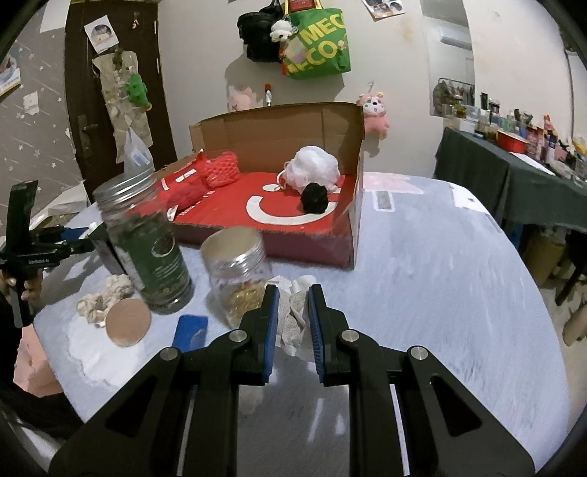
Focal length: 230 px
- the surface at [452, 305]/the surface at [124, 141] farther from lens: The surface at [124, 141]
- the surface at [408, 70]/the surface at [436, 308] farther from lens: The surface at [408, 70]
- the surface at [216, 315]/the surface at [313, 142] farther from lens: The surface at [313, 142]
